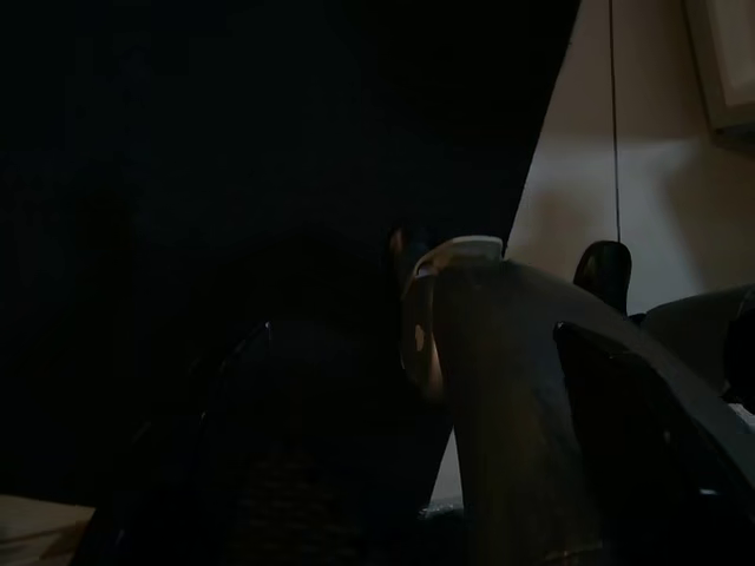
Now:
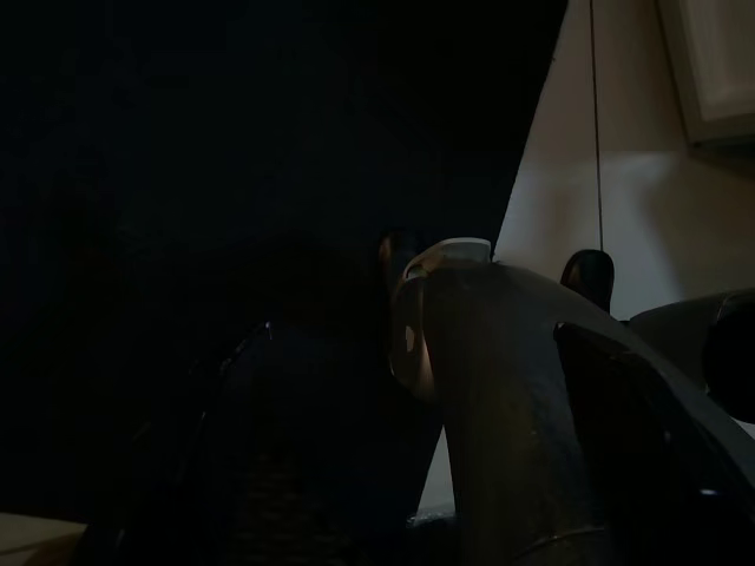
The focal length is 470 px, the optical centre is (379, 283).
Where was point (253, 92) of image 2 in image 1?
[261, 84]
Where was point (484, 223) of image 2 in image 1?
[496, 215]
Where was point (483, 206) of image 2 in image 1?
[496, 197]
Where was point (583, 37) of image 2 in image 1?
[601, 20]
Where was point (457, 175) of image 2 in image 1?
[469, 165]
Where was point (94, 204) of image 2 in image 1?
[106, 199]
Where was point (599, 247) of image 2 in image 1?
[616, 237]
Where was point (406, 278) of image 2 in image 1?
[416, 275]
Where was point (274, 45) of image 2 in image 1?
[282, 35]
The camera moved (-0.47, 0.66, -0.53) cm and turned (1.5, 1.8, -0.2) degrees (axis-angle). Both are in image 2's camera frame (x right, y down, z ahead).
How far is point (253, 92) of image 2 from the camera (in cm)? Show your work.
Match in image 1: (261, 84)
Lens distortion: small
Corrected for the turn = (261, 84) rotated by (-1.5, -1.8, 0.2) degrees = (247, 96)
Shift in x = 247 - 253 = -6 px, too small to triangulate
Depth ≈ 56.5 cm
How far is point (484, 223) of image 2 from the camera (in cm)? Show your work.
Match in image 1: (496, 215)
Lens distortion: small
Corrected for the turn = (496, 215) rotated by (-1.5, -1.8, 0.2) degrees = (480, 228)
Shift in y = 228 - 223 = 5 px, too small to triangulate
Depth ≈ 62.5 cm
